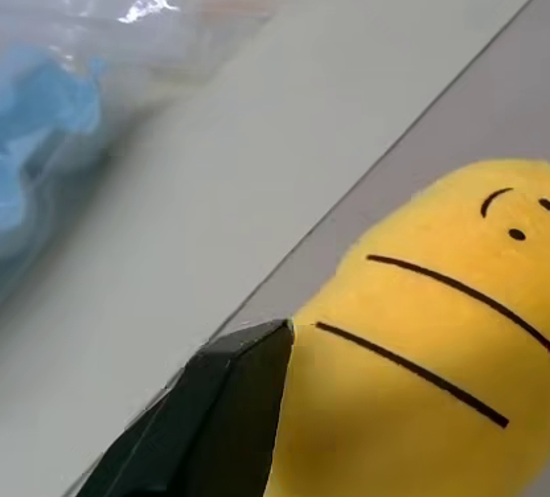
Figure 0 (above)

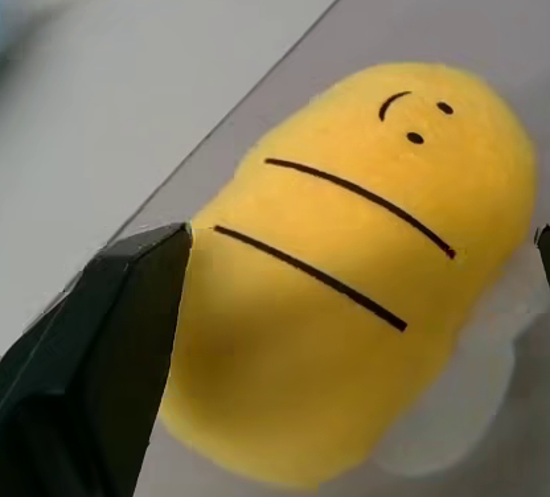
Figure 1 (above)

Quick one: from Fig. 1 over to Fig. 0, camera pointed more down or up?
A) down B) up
B

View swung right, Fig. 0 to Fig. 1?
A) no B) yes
B

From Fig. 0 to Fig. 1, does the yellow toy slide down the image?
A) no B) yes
A

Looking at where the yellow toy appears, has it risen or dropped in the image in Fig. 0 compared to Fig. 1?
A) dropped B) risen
A

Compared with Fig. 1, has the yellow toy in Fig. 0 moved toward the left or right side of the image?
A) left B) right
B

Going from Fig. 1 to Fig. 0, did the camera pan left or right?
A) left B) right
A

